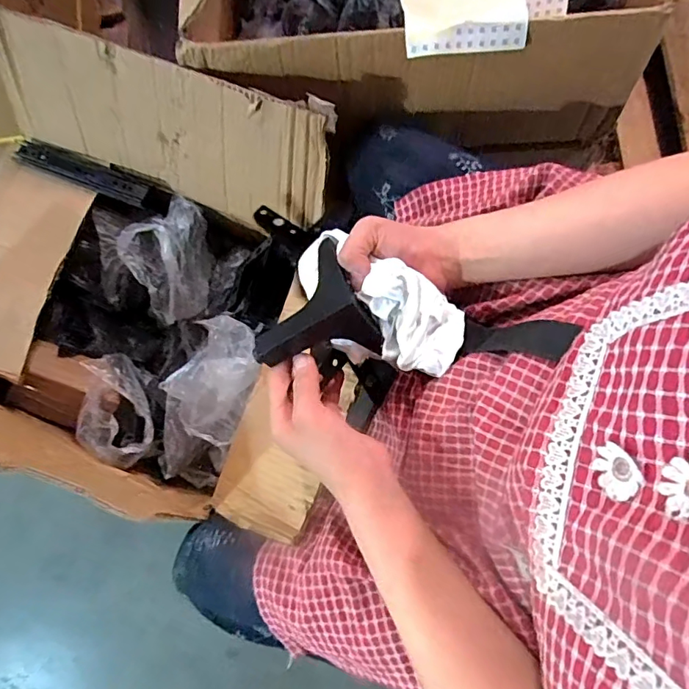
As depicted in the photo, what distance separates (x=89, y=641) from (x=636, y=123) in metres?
1.534

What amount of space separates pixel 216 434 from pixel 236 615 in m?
0.231

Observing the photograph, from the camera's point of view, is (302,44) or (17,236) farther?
(17,236)

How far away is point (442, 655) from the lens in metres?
0.325

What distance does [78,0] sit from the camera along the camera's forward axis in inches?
47.61

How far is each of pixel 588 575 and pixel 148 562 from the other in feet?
3.408

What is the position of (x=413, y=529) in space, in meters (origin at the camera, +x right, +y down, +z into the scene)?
(0.051, 0.138, 0.376)

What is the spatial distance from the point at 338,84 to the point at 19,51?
0.423 meters

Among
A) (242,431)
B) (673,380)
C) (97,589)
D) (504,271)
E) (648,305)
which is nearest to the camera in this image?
(673,380)

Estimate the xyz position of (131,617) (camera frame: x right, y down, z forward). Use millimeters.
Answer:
(-441, 565, 1039)

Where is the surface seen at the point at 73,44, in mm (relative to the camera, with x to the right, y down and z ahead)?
(-330, -365, 610)

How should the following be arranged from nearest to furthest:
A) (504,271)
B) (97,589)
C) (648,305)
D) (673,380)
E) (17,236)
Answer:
(673,380), (648,305), (504,271), (17,236), (97,589)

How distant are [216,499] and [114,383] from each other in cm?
23.0

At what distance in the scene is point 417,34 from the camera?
0.542 metres

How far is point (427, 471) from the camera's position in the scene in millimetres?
407

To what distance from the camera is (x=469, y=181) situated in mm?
515

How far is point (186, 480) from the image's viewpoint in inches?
27.87

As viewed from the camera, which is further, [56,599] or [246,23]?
[56,599]

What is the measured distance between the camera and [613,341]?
0.865 feet

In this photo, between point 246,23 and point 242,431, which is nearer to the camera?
point 242,431

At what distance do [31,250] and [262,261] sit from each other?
1.028 feet

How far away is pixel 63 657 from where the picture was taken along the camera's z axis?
1015 millimetres

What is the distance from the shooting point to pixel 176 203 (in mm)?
711
